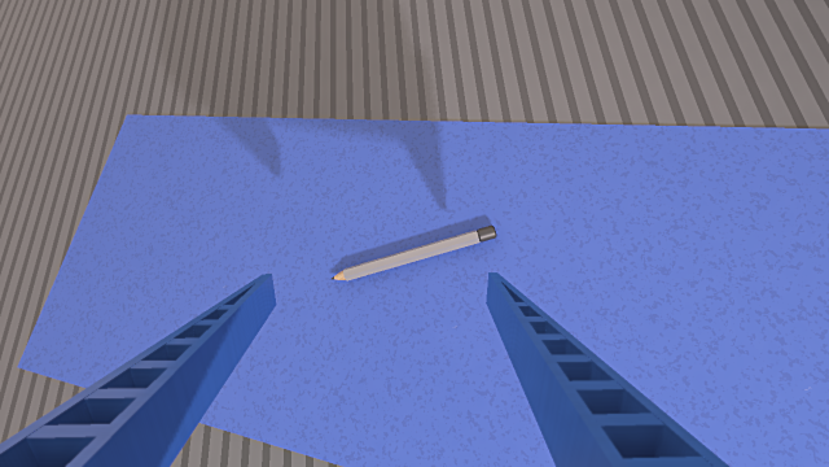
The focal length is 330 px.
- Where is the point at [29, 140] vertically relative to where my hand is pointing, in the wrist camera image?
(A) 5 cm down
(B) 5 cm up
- B
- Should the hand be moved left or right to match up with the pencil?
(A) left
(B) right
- B
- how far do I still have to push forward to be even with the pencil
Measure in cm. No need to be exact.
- 6 cm
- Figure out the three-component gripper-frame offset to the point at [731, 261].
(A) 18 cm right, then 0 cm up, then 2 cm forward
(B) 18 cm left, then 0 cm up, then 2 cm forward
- A
